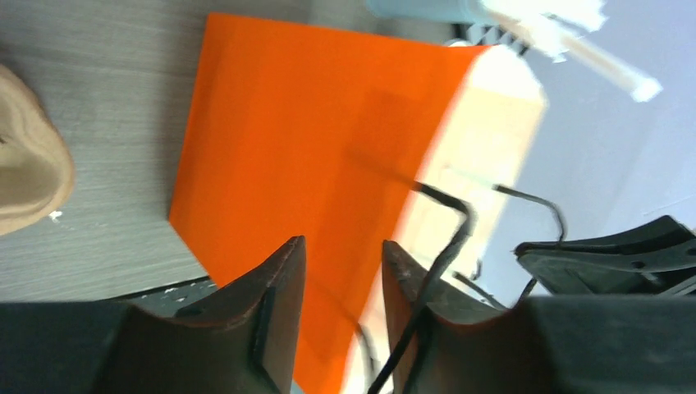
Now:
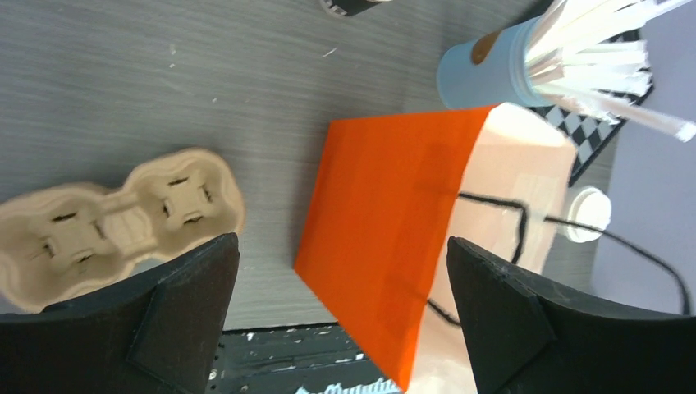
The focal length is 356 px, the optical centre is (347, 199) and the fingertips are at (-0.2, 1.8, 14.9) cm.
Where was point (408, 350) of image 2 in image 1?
[332, 379]
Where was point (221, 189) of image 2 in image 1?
[15, 128]
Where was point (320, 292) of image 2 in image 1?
[205, 260]
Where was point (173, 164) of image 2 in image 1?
out of view
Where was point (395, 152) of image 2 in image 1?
[314, 89]
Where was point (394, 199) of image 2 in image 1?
[312, 164]
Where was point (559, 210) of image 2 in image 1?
[512, 176]
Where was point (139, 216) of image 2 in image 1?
out of view
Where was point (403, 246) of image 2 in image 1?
[326, 241]
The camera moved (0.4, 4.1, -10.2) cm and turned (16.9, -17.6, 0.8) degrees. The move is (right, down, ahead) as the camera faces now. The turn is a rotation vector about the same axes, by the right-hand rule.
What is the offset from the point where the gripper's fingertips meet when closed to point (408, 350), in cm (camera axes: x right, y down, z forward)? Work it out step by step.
In image 1: (332, 379)
Lens distortion: small
With the camera's turn undone = (332, 379) rotated by (-16.9, 17.6, -0.8) degrees = (459, 552)
Shift in y = 552 − 350 = 202 px
Pixels from centre = 552 − 199 = 353 px
Depth = (focal length × move down − pixels from centre × move ahead) / shift = (356 × 4.1 − 353 × (-10.2)) / 202 = (1459.6 − (-3600.6)) / 202 = 5060.2 / 202 = 25.1 cm
Right of the camera = (x − centre x) × depth / focal length = (408 − 347) × 25.1 / 356 = 4.3 cm
Down from the camera = (y − centre y) × depth / focal length = (350 − 199) × 25.1 / 356 = 10.6 cm
Offset = (right, down, depth) − fingertips = (4.3, 10.6, 25.1) − (-0.2, 1.8, 14.9) = (4.5, 8.8, 10.2) cm
Between the fingers? no
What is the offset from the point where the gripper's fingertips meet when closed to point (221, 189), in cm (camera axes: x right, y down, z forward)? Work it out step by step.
In image 1: (15, 128)
Lens distortion: small
With the camera's turn undone = (15, 128) rotated by (-16.9, 17.6, -0.8) degrees = (180, 241)
Shift in y = 241 − 189 = 52 px
Pixels from centre = 241 − 199 = 42 px
Depth = (focal length × move down − pixels from centre × move ahead) / shift = (356 × 4.1 − 42 × (-10.2)) / 52 = (1459.6 − (-428.4)) / 52 = 1888 / 52 = 36.3 cm
Right of the camera ≈ -13.0 cm
Down from the camera ≈ -1.0 cm
Offset = (right, down, depth) − fingertips = (-13.0, -1.0, 36.3) − (-0.2, 1.8, 14.9) = (-12.8, -2.8, 21.4) cm
Between the fingers? no
